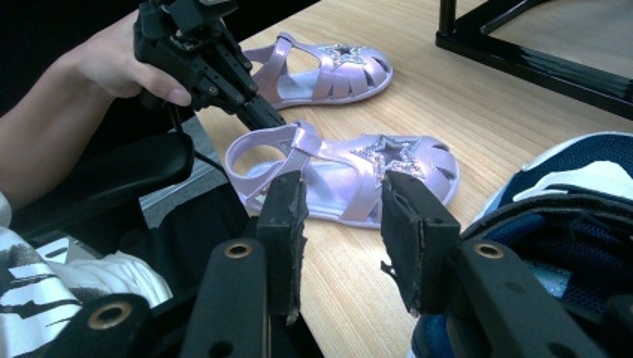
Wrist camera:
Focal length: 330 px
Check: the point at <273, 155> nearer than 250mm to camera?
no
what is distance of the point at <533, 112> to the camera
275mm
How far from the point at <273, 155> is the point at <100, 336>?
277mm
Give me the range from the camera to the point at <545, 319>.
51mm
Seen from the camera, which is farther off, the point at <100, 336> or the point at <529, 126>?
the point at <529, 126>
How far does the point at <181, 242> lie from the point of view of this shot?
377mm
